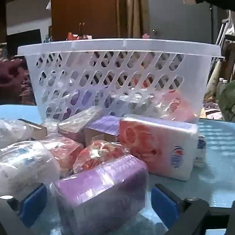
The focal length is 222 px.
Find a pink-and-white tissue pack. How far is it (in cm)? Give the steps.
Pixel: (159, 144)
Opposite edges: (121, 143), (196, 153)
Apparent size = √((196 - 121)² + (153 - 143)²) = 76 px
Real size ≈ 7.2 cm
Distance from the camera = focal length · real size / apparent size = 222 · 7.2 / 76 = 21.0 cm
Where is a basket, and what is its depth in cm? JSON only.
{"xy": [120, 44], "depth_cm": 23.3}
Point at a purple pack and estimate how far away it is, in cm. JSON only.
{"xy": [102, 191], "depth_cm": 11.7}
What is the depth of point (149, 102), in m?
0.263
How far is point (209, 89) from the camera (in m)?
1.594
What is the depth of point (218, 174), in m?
0.207
